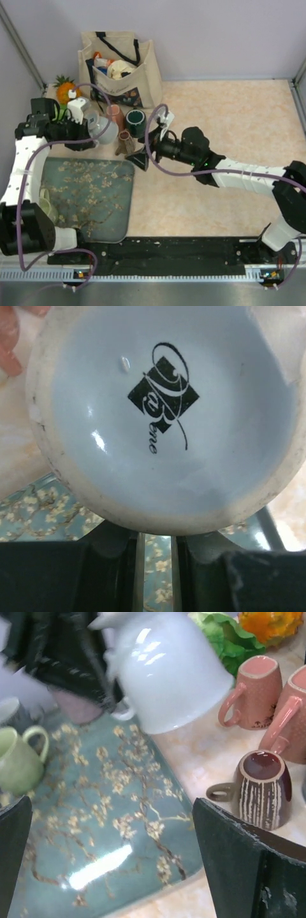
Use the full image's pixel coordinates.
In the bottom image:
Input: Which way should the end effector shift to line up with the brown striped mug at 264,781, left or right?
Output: Right, that's it.
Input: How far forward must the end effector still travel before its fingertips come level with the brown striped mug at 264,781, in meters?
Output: 0.080 meters.
